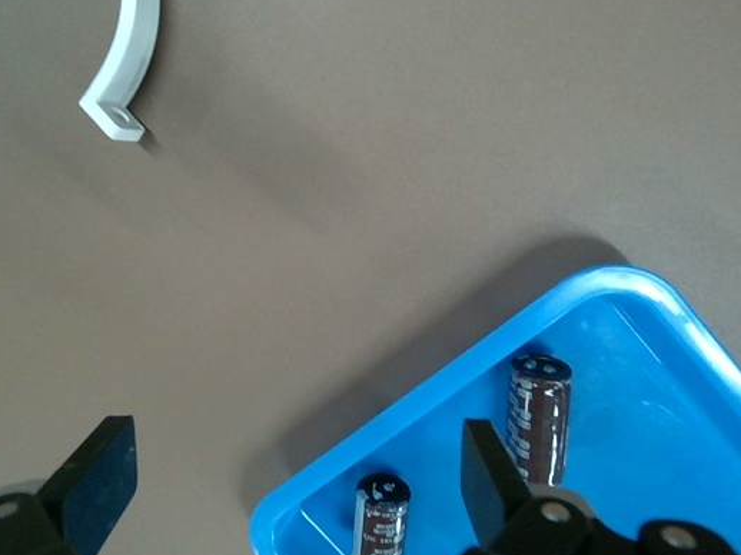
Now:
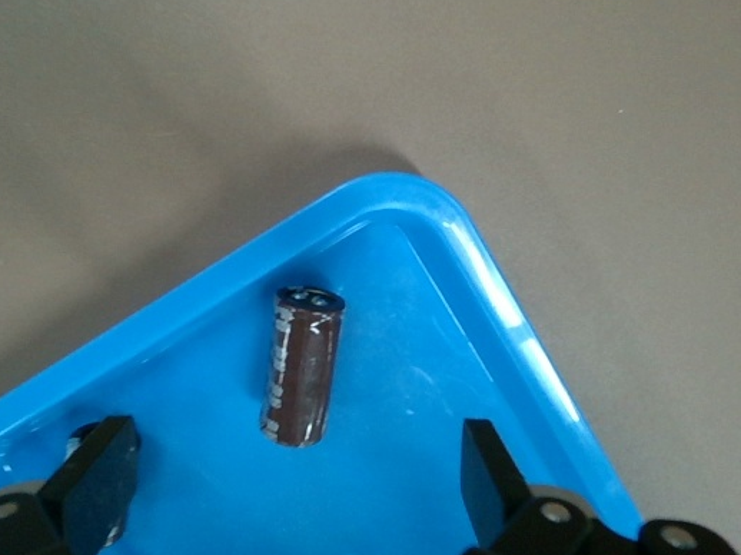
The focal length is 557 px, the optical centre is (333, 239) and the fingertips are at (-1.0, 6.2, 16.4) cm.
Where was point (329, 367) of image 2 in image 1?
[565, 422]
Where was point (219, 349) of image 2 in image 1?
[462, 411]
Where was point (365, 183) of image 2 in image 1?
[586, 280]
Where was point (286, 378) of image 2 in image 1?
[531, 434]
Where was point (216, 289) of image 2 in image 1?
[470, 372]
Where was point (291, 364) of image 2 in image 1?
[534, 423]
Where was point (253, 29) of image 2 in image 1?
[463, 159]
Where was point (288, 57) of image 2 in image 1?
[495, 176]
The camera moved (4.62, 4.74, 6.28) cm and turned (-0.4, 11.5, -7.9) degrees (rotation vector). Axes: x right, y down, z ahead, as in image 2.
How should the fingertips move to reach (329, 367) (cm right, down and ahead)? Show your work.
Same point in image 1: (565, 422)
Lens distortion: small
With the camera's turn undone = (565, 422) rotated by (0.4, -11.5, 7.9) degrees = (417, 429)
Shift in x = 417 − 329 = 88 px
Pixels from centre = 417 − 333 = 84 px
Depth = (focal length × move right − pixels from centre × move ahead) / shift = (557 × 4.62 − 84 × 6.28) / 88 = (2573.34 − 527.52) / 88 = 2045.82 / 88 = 23.2 cm
Right of the camera = (x − centre x) × depth / focal length = (329 − 333) × 23.2 / 557 = -0.2 cm
Down from the camera = (y − centre y) × depth / focal length = (367 − 239) × 23.2 / 557 = 5.3 cm
From the fingertips = (right, down, depth) − fingertips = (-0.2, 5.3, 23.2) − (-1.0, 6.2, 16.4) = (0.8, -0.9, 6.8) cm
Between the fingers? no
